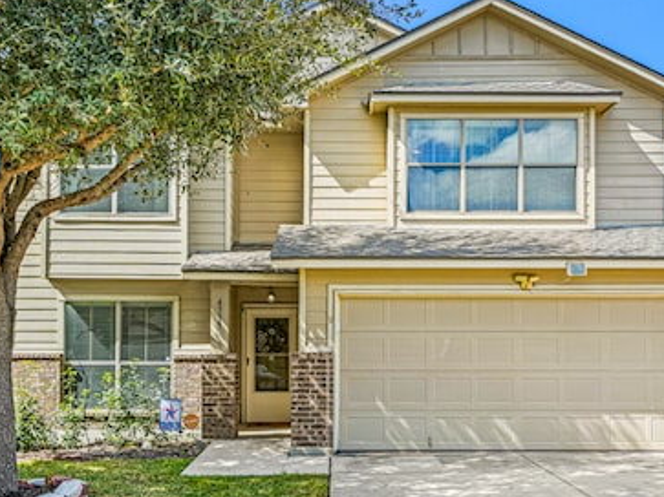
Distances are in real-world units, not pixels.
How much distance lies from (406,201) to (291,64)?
13.3ft

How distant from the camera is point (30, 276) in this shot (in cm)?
1245

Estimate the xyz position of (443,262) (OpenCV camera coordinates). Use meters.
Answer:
(1.44, 0.17, 10.30)

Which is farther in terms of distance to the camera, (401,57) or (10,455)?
(401,57)

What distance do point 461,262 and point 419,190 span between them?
1690mm

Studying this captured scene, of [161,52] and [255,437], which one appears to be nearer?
[161,52]

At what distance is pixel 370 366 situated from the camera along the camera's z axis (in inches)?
430

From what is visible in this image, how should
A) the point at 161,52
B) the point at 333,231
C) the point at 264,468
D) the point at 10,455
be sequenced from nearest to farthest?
the point at 161,52 → the point at 10,455 → the point at 264,468 → the point at 333,231

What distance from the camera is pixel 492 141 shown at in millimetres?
11473

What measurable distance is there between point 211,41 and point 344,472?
5.25 meters

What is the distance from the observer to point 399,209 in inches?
456

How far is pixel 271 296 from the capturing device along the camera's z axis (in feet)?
43.7

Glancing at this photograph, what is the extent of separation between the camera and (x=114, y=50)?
6.32m

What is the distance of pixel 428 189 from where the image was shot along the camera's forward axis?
11553 mm

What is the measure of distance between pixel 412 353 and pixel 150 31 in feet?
20.3

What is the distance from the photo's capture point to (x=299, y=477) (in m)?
9.04

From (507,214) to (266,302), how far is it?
174 inches

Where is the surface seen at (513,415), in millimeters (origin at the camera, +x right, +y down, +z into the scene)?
(2451, 2257, 10841)

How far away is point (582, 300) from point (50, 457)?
7.39 metres

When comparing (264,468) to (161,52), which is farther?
(264,468)

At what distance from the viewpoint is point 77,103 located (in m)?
6.05

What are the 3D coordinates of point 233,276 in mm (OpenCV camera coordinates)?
(-1413, 402, 11575)

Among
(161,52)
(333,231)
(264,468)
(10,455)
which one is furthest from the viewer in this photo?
(333,231)
